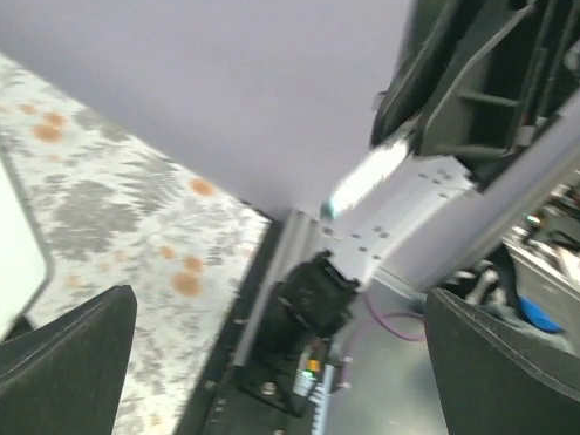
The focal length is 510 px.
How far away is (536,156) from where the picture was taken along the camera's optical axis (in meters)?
0.772

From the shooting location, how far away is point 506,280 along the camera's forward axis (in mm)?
885

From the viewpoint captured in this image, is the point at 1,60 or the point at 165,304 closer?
the point at 165,304

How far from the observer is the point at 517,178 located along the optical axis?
31.22 inches

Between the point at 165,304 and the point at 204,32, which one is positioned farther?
the point at 204,32

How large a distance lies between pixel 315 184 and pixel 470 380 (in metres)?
0.783

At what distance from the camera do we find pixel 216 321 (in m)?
0.635

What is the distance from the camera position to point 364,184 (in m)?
0.158

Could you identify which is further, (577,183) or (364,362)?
(577,183)

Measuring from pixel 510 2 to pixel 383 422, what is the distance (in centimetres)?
57.7

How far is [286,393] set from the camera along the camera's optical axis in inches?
23.53

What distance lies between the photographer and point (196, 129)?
874 millimetres

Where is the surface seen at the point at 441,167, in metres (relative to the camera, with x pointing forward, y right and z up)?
(0.579, 0.173, 0.057)

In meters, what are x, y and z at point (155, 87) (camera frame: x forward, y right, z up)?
(0.847, -0.225, 0.217)

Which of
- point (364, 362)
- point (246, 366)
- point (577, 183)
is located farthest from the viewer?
point (577, 183)

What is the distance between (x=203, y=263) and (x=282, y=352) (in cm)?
16.8

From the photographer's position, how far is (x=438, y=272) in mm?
897

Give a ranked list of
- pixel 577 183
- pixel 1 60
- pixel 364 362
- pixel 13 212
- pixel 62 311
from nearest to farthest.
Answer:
1. pixel 13 212
2. pixel 62 311
3. pixel 364 362
4. pixel 1 60
5. pixel 577 183

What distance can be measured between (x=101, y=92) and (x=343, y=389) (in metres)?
0.629

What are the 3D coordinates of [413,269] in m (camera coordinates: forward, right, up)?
(0.908, 0.222, -0.093)

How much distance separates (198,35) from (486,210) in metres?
0.540

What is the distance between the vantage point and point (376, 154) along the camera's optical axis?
0.169 metres

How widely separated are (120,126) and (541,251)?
45.19 inches
